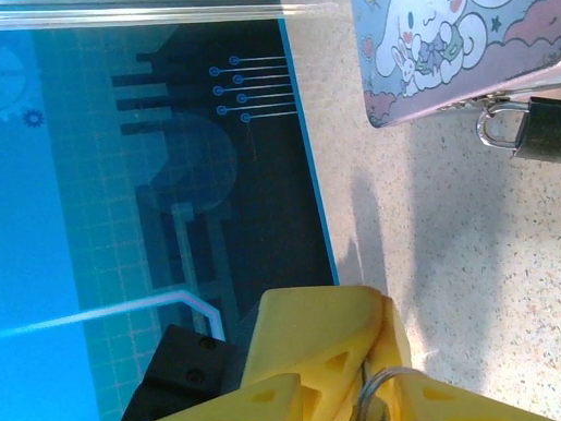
If you stood where the camera is, facing the same way, which way, left or right, would you turn your head to look straight at the cartoon tin at column 471, row 36? right
Moving sideways at a steady speed, the cartoon tin at column 471, row 36 would exit the picture slowest by heading which way, right or left? left
To get closer to the dark padlock, which way should the gripper slide sideways in the camera's view, right or left? right
Which direction, left or right, would a camera pan that heads away from the dark padlock? left
